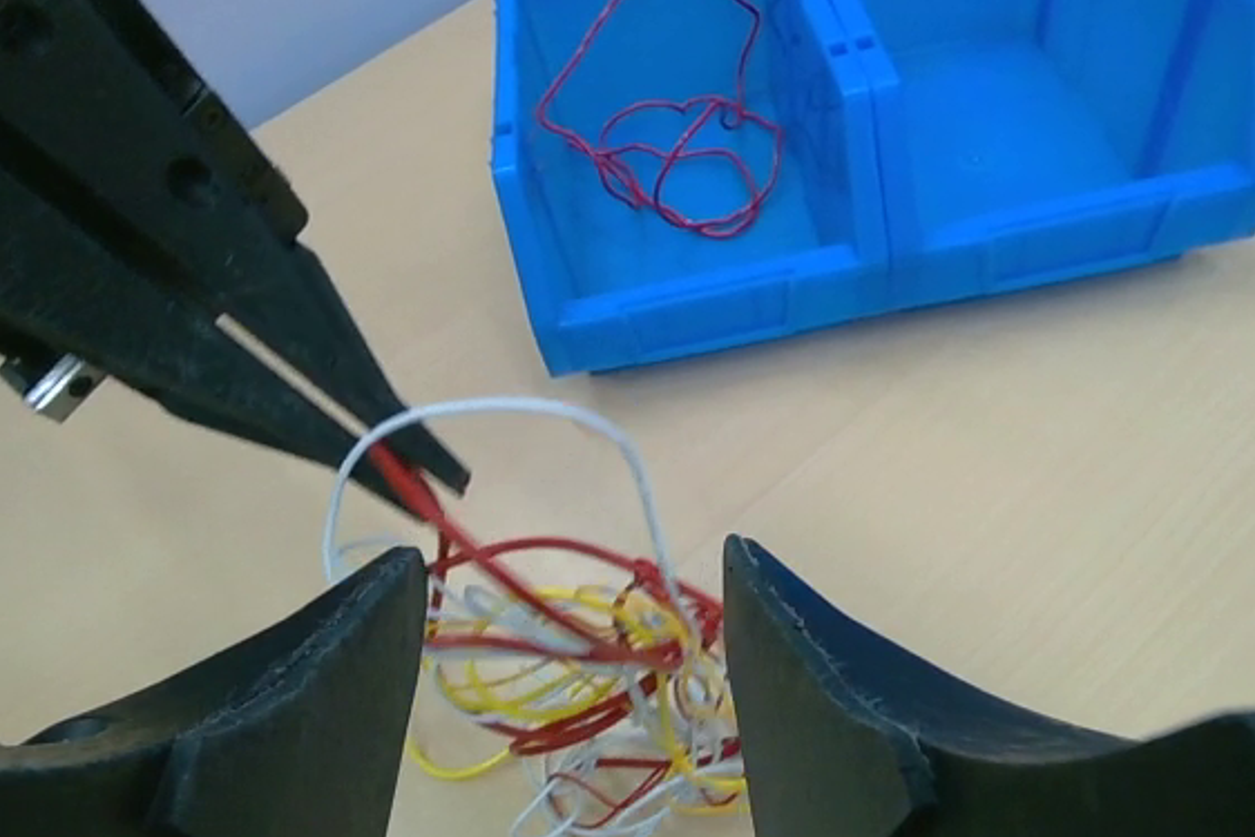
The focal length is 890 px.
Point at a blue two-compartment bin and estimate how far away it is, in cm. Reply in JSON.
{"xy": [1023, 97], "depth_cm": 47.1}
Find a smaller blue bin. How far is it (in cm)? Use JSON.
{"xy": [684, 284], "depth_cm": 37.5}
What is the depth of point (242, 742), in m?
0.07
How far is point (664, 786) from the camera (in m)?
0.29
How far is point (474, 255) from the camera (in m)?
0.50
